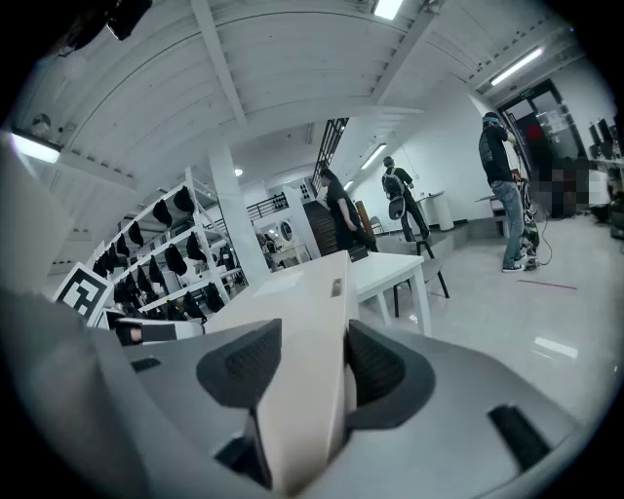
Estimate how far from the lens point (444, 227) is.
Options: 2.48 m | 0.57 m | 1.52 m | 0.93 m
2.48 m
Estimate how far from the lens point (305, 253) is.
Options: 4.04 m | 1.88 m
4.04 m
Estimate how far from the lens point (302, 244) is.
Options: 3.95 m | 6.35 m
3.95 m
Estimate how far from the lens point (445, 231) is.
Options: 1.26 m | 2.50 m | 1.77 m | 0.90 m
2.50 m
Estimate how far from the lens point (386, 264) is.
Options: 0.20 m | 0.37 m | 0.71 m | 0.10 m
0.71 m
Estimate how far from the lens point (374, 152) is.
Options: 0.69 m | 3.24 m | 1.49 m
3.24 m
